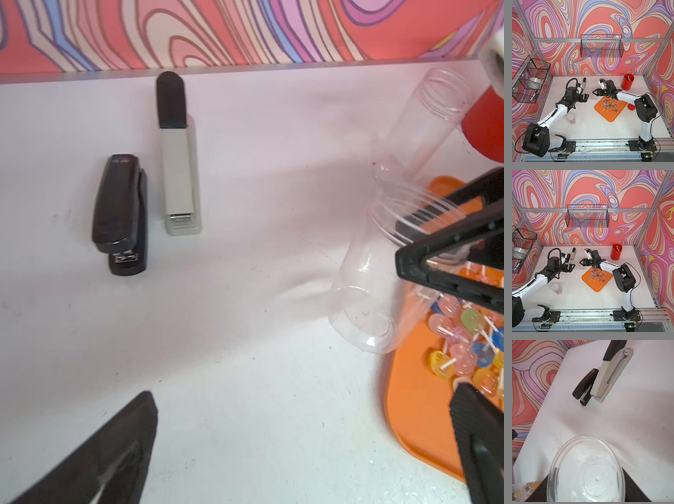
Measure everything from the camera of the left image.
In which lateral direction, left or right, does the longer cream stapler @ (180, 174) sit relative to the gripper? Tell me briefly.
Left, that's it.
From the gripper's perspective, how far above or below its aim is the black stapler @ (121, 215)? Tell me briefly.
Approximately 0.8 cm up.
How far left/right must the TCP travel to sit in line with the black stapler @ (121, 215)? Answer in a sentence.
It's 13.6 cm to the left.
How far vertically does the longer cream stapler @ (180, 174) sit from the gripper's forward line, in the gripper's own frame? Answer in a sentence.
Jog 2.8 cm up.
